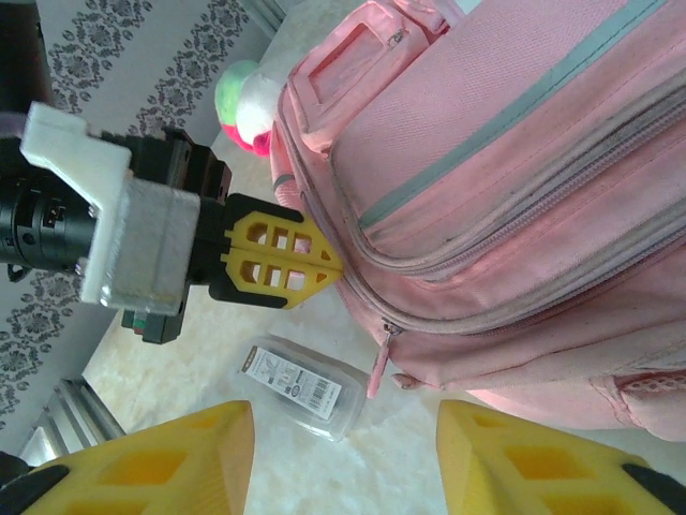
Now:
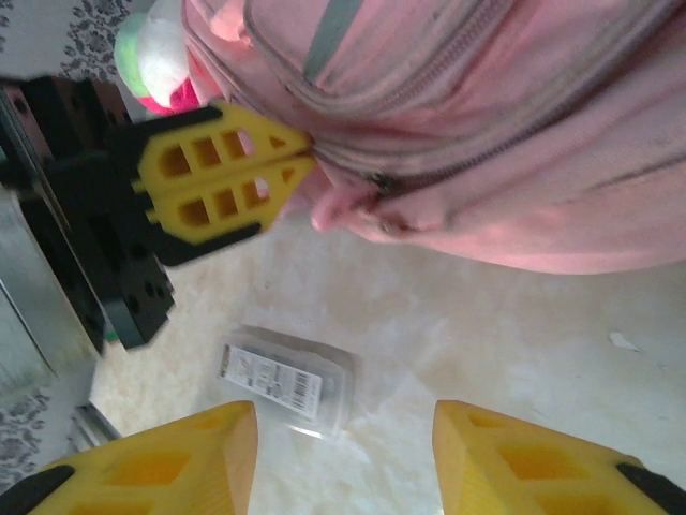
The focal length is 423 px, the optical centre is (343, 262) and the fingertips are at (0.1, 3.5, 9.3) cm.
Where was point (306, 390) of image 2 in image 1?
[324, 394]
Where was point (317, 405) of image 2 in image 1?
[332, 408]
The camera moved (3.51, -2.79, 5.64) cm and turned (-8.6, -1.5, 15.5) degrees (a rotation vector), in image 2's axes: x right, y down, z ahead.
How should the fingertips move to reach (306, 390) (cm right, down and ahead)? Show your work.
Same point in image 1: (324, 394)
Lens distortion: small
Corrected for the turn = (324, 394) rotated by (8.6, 1.5, -15.5) degrees = (362, 326)
Shift in y = 326 − 390 = -64 px
Pixels from centre = 326 − 262 = 64 px
Depth = (focal length × move down − pixels from centre × move ahead) ÷ shift = (423 × (-2.79) − 64 × 5.64) ÷ (-64) = (-1180.17 − 360.96) ÷ (-64) = -1541.13 ÷ (-64) = 24.1 cm
Right of the camera = (x − centre x) × depth ÷ focal length = (306 − 343) × 24.1 ÷ 423 = -2.1 cm
Down from the camera = (y − centre y) × depth ÷ focal length = (390 − 262) × 24.1 ÷ 423 = 7.3 cm
Offset = (right, down, depth) − fingertips = (-2.1, 7.3, 24.1) − (0.1, 3.5, 9.3) = (-2.2, 3.8, 14.8) cm
Would closing now pinch that exact spot? no
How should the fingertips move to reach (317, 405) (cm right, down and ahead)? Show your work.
Same point in image 1: (332, 408)
Lens distortion: small
Corrected for the turn = (332, 408) rotated by (8.6, 1.5, -15.5) degrees = (373, 337)
Shift in y = 337 − 405 = -68 px
Pixels from centre = 337 − 262 = 75 px
Depth = (focal length × move down − pixels from centre × move ahead) ÷ shift = (423 × (-2.79) − 75 × 5.64) ÷ (-68) = (-1180.17 − 423) ÷ (-68) = -1603.17 ÷ (-68) = 23.6 cm
Right of the camera = (x − centre x) × depth ÷ focal length = (317 − 343) × 23.6 ÷ 423 = -1.5 cm
Down from the camera = (y − centre y) × depth ÷ focal length = (405 − 262) × 23.6 ÷ 423 = 8.0 cm
Offset = (right, down, depth) − fingertips = (-1.5, 8.0, 23.6) − (0.1, 3.5, 9.3) = (-1.6, 4.5, 14.3) cm
Would closing now pinch that exact spot? no
